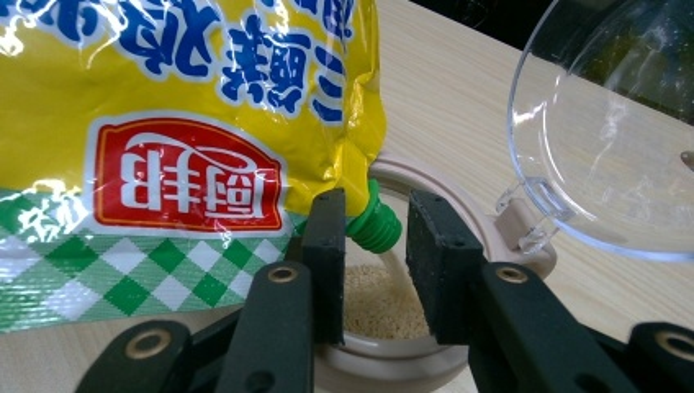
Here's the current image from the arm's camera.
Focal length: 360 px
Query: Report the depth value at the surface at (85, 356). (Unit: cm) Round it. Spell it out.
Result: Sixteen centimetres.
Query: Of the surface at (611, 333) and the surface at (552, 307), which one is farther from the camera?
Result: The surface at (611, 333).
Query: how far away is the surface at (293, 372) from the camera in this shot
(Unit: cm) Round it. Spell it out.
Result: Five centimetres.
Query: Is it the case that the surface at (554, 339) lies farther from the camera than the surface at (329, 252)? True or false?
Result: False.
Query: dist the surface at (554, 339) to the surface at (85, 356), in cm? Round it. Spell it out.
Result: Nineteen centimetres.
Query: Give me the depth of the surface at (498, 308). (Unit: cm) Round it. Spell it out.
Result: Six centimetres.
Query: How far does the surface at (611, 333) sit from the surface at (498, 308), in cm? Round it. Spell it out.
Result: Twenty centimetres.
